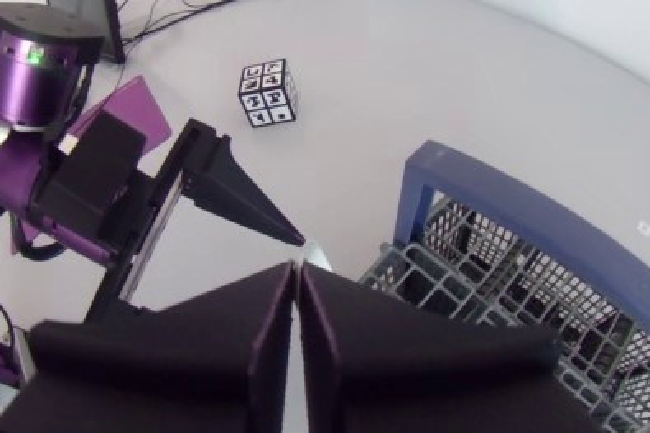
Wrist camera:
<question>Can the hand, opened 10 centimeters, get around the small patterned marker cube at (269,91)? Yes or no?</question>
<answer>yes</answer>
